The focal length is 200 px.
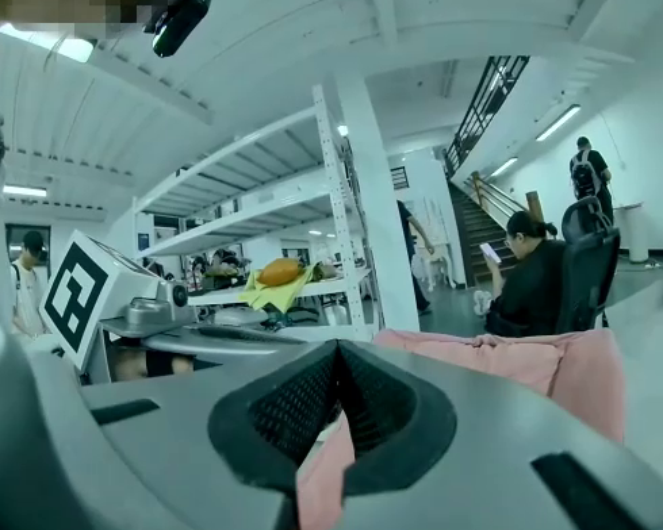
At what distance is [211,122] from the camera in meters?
1.664

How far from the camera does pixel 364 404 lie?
0.274 feet

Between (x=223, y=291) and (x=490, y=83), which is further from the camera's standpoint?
(x=490, y=83)

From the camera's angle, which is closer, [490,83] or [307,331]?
[307,331]

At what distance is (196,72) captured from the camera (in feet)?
3.623

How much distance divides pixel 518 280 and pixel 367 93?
150.4 centimetres

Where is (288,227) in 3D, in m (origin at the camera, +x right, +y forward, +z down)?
(-0.331, 1.544, -0.284)

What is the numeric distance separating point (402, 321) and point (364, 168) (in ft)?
3.214

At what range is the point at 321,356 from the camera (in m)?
0.094

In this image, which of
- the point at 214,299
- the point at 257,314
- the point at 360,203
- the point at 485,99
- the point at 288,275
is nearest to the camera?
the point at 288,275

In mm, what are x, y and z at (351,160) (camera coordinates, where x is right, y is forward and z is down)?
(132, 1296, -725)

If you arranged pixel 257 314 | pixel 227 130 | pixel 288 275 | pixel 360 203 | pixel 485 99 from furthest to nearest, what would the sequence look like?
pixel 485 99 > pixel 227 130 > pixel 257 314 > pixel 360 203 > pixel 288 275

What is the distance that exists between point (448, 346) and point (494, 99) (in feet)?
14.051

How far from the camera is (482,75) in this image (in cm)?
203.8

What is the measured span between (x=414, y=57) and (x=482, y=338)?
1944mm

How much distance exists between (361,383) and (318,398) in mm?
22

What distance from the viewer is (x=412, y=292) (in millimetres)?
1165

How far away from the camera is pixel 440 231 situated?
9.804ft

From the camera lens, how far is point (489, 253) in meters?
1.045

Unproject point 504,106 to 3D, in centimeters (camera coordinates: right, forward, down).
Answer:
(254.5, 187.4, -228.5)

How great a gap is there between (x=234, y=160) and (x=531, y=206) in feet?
12.034

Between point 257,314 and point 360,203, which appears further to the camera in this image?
point 257,314

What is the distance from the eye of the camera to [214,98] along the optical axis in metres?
1.453
